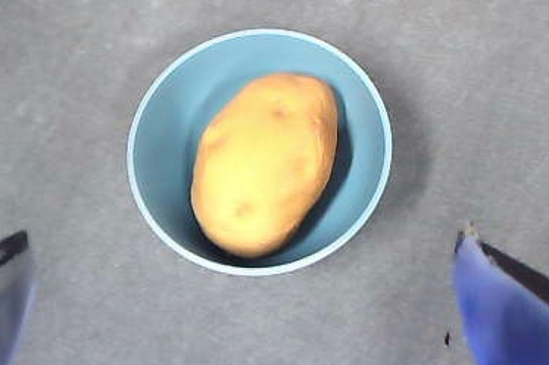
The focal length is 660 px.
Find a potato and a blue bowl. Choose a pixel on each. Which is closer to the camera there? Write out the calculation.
Potato: pixel (264, 162), depth ≈ 29.5 cm
Blue bowl: pixel (156, 156), depth ≈ 32.6 cm
Comparison: 29.5 < 32.6
Closer to the camera: potato
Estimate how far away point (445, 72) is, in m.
0.365
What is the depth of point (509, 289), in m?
0.106
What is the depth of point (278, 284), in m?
0.330
